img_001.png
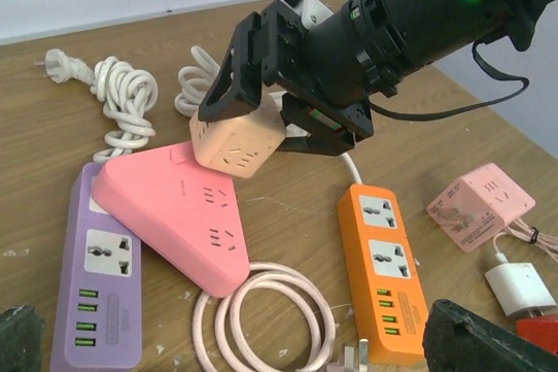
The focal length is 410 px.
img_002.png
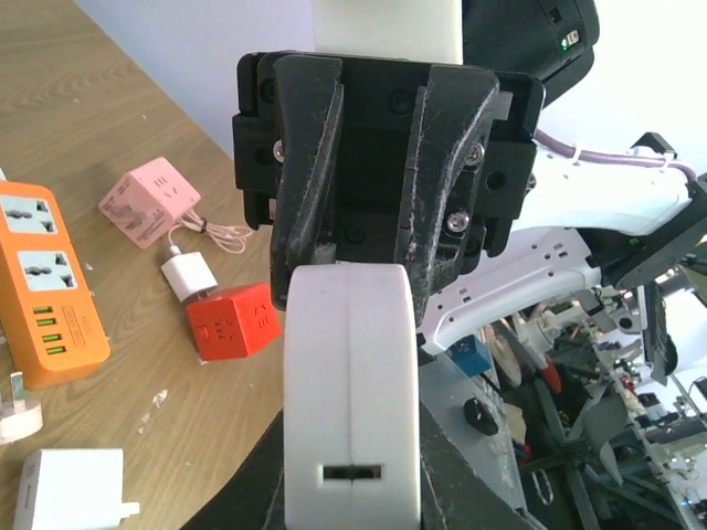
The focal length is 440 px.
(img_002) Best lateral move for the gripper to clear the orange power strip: right.
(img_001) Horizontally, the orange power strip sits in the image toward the right.
